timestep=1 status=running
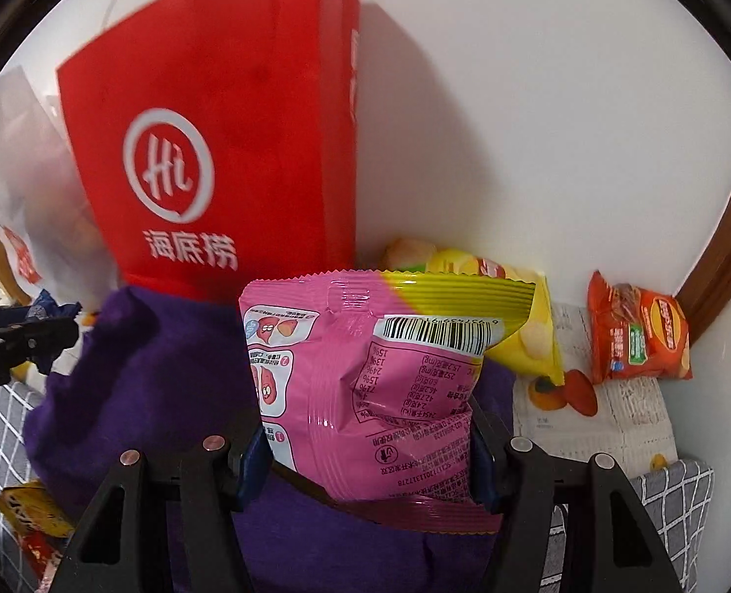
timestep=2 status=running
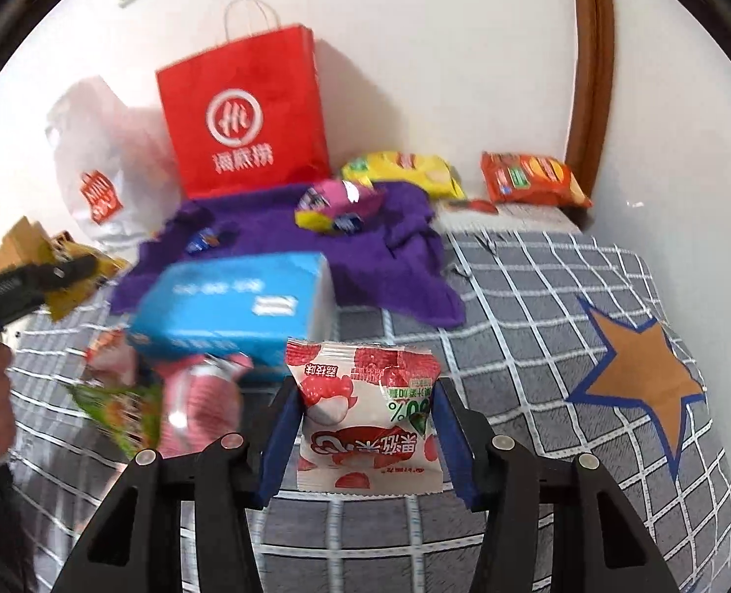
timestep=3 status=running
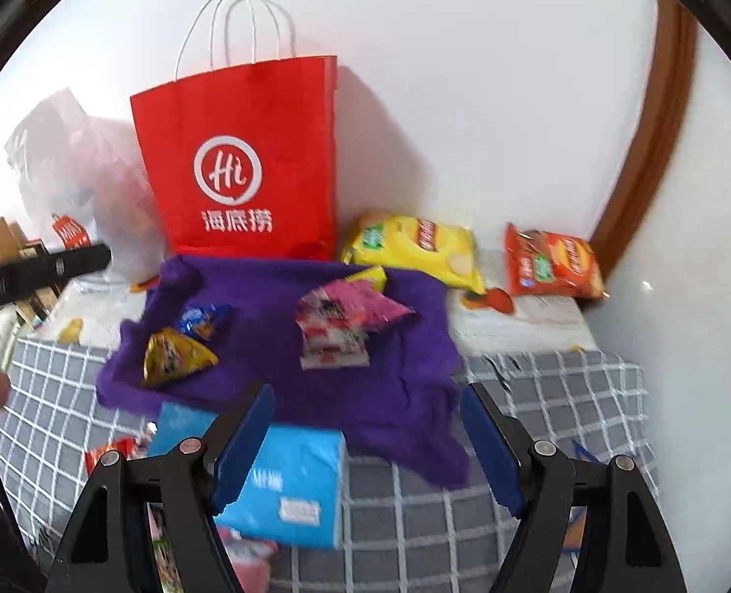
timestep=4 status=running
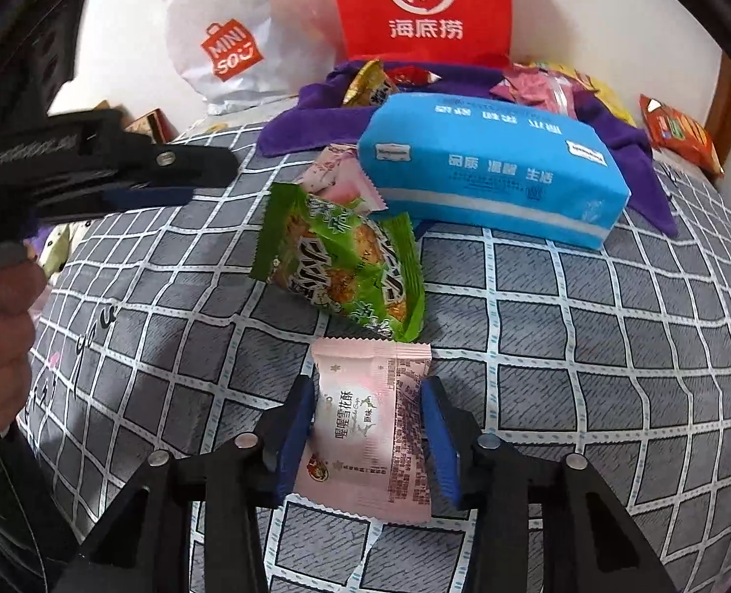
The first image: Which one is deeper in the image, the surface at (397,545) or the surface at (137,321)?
surface at (137,321)
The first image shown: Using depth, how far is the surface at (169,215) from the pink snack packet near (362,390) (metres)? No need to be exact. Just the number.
0.19
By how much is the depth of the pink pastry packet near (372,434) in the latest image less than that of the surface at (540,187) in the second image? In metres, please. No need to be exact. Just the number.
0.31
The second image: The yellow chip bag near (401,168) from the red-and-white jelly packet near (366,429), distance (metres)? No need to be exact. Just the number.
0.40
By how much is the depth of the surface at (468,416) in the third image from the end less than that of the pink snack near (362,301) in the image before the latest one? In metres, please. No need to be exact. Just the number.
0.20
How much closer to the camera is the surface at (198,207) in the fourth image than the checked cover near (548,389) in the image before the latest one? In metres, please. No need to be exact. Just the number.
0.05
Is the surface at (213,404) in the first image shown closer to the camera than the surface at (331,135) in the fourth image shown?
yes
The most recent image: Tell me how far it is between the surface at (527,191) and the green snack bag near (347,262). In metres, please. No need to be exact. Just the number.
0.10
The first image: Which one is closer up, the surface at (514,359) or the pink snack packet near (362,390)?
pink snack packet near (362,390)
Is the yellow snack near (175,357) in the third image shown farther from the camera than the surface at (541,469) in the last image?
yes
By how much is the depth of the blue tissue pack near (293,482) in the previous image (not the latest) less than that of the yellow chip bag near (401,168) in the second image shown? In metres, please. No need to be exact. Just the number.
0.25
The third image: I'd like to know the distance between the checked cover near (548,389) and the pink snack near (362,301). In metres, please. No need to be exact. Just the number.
0.23
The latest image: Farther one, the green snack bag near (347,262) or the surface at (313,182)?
surface at (313,182)
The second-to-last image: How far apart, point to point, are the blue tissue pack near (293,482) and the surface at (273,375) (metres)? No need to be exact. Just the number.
0.13
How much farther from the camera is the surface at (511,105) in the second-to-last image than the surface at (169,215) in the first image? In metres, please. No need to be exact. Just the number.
0.13
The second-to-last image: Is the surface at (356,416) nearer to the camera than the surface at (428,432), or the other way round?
surface at (428,432)
